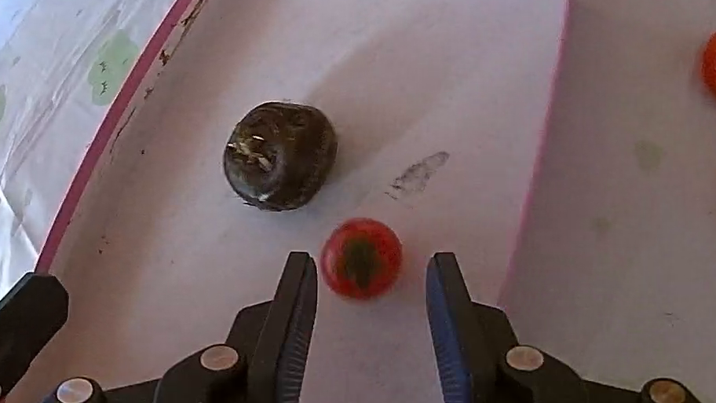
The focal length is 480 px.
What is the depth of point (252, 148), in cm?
17.6
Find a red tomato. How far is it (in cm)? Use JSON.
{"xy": [361, 257], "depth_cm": 15.0}
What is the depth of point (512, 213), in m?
0.163
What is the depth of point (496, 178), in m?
0.171
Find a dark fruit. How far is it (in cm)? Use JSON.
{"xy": [283, 151], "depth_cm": 17.1}
